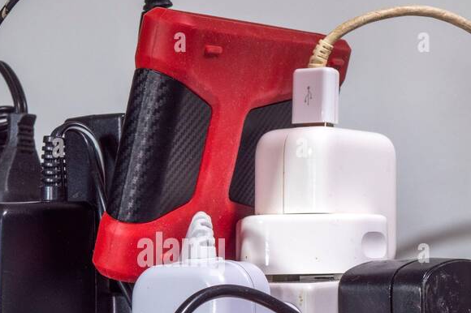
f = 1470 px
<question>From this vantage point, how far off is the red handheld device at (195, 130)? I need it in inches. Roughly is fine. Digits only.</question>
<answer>20</answer>
